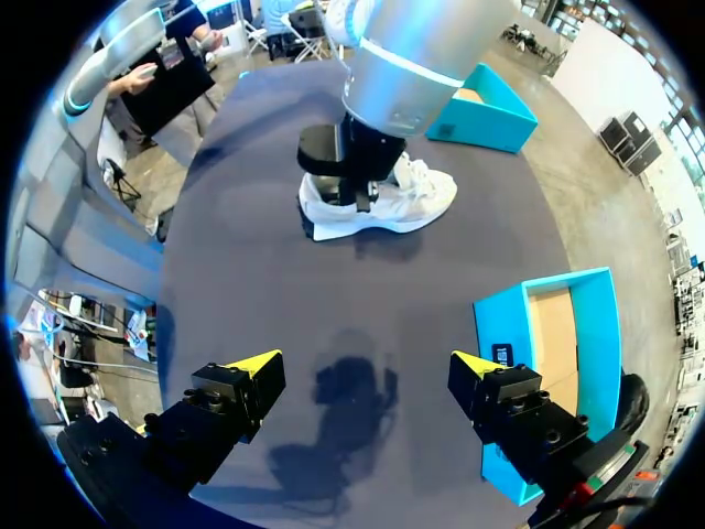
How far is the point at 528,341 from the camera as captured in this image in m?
0.235

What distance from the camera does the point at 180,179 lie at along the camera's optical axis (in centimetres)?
131.4

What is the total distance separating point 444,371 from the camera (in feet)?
1.143

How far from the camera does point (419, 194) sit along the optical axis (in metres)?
0.358

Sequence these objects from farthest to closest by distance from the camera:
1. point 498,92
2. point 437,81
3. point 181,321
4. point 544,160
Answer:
point 544,160 → point 498,92 → point 181,321 → point 437,81

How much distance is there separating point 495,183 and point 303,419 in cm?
63.9

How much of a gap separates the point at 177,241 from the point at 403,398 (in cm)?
55.4

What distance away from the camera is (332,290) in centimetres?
37.9

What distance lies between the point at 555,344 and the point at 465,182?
16.56 inches

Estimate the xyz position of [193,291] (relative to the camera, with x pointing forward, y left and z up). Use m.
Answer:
(0.358, 0.341, -0.040)

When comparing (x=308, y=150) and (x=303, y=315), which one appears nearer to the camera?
(x=308, y=150)

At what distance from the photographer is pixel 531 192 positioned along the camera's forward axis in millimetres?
487

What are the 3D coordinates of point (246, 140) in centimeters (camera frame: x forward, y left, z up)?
(47.8, 32.0, 34.2)

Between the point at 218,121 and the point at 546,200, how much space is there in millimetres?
1017

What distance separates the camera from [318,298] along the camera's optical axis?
14.71 inches

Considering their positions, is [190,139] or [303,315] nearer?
[303,315]

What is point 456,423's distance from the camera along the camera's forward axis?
0.320 meters

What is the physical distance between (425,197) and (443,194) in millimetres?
40

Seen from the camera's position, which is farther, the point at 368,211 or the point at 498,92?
the point at 498,92

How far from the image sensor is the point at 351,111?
0.580ft

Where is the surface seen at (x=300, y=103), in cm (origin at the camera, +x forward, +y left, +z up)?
(53.3, 20.0, 49.6)

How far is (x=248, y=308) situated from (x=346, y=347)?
182mm

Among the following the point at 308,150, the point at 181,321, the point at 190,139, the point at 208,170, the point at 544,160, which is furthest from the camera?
the point at 544,160
